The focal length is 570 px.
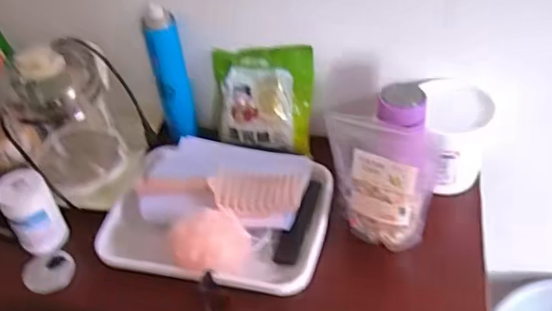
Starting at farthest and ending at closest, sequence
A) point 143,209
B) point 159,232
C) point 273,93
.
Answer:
1. point 273,93
2. point 143,209
3. point 159,232

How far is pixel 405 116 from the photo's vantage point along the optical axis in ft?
2.39

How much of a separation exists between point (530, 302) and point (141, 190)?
0.75 m

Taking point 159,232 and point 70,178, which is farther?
point 70,178

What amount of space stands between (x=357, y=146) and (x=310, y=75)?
0.19 metres

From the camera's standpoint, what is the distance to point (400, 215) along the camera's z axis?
74.5 cm

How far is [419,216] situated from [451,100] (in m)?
0.20

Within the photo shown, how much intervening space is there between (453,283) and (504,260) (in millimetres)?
621

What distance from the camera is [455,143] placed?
0.85 m

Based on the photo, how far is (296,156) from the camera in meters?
0.91

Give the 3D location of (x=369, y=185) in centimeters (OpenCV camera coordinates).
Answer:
(12.1, 3.9, 74.3)

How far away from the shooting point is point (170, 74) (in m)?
0.91

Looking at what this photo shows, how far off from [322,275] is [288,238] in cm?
7.1

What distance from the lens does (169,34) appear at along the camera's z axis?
883mm

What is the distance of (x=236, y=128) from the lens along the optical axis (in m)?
0.93

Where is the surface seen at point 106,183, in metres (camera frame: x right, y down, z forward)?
(-0.260, 0.043, 0.886)

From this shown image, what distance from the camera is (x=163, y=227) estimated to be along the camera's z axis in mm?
744

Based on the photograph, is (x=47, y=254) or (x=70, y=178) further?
(x=70, y=178)

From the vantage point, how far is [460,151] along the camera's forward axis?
2.782 ft

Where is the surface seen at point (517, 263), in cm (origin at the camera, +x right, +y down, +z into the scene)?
(54.7, 24.6, 130.0)

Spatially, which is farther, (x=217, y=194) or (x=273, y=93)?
(x=273, y=93)

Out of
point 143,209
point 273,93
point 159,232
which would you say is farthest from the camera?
point 273,93

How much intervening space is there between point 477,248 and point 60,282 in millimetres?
593
